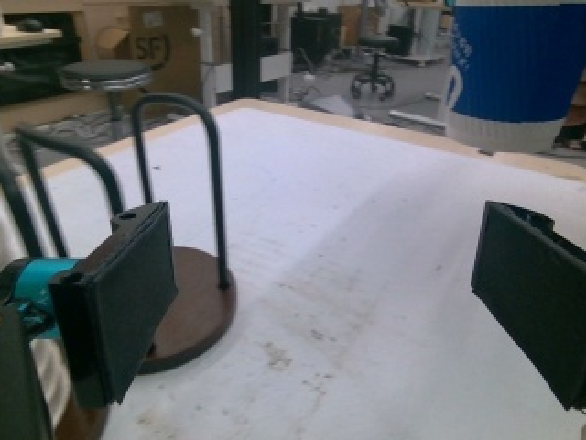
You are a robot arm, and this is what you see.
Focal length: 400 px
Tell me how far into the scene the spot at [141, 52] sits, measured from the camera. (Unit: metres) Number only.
2.340
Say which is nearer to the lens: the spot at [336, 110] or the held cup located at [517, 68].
held cup located at [517, 68]
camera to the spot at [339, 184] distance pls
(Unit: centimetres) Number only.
43.5
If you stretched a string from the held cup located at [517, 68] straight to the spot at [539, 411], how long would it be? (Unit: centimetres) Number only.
17.7
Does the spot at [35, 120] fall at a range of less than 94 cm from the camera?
no
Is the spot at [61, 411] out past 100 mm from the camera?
yes
